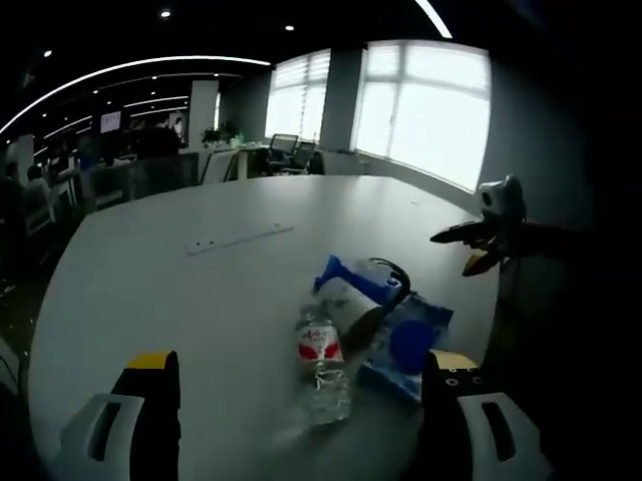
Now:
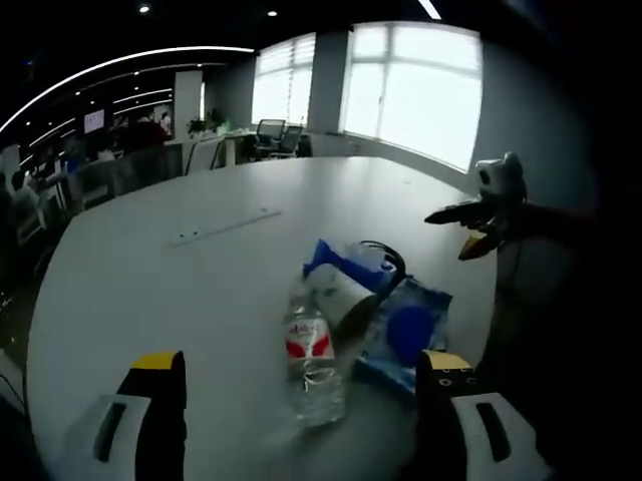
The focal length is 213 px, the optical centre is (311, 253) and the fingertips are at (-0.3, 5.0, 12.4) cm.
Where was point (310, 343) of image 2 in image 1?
[322, 347]
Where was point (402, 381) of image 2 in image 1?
[405, 387]
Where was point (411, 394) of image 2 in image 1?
[414, 397]
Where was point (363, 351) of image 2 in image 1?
[368, 358]
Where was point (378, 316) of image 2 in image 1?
[383, 328]
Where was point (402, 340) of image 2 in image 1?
[405, 351]
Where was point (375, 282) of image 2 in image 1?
[382, 295]
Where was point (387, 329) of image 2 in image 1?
[391, 340]
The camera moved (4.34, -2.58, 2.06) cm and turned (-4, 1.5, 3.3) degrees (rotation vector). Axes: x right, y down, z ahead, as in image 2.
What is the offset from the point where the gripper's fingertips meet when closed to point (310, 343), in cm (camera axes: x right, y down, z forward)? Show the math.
Same point in image 1: (322, 347)
Lens distortion: too large to triangulate
Depth ≈ 21.0 cm
Right of the camera ≈ -0.1 cm
Down from the camera ≈ 9.5 cm
From the fingertips = (right, down, depth) − fingertips = (-0.1, 9.5, 21.0) − (-0.3, 5.0, 12.4) = (0.2, 4.5, 8.6) cm
Between the fingers? no
